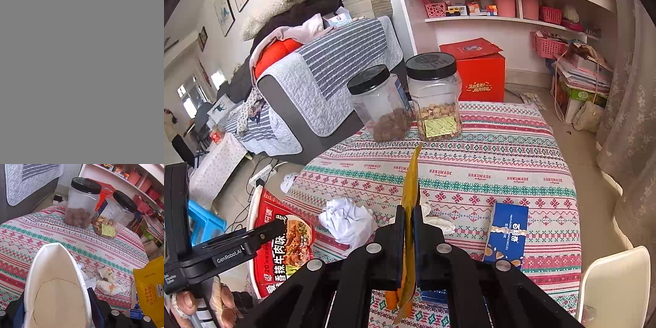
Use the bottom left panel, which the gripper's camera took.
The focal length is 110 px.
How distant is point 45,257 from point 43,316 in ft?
0.20

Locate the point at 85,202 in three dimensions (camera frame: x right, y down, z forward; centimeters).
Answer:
(1.6, -12.9, 32.9)

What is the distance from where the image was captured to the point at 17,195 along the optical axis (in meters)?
0.43

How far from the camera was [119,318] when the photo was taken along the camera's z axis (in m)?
0.06

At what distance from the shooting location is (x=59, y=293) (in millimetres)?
108

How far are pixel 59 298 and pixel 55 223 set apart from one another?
31.2cm

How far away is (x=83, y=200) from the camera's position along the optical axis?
32.1cm

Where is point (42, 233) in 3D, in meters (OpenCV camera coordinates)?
(-0.115, -0.039, 0.325)

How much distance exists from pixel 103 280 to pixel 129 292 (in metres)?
0.11

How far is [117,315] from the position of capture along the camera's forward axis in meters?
0.07

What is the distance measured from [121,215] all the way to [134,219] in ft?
3.33

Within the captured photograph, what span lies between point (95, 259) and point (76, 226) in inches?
5.33

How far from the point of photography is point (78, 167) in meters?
0.94

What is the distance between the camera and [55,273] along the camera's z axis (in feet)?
0.38

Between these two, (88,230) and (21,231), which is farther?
(88,230)

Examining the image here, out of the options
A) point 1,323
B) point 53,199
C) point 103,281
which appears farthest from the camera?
point 53,199

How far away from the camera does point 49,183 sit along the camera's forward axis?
78.4 centimetres

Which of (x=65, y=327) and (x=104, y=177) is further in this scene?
(x=104, y=177)

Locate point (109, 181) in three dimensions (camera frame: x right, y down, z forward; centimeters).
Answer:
(31.9, -67.1, 102.8)

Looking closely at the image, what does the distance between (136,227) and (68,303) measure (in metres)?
1.18

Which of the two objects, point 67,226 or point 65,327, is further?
point 67,226

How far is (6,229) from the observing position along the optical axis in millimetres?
282

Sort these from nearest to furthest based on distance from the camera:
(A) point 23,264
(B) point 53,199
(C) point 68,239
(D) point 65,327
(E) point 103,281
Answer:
(D) point 65,327, (A) point 23,264, (E) point 103,281, (C) point 68,239, (B) point 53,199
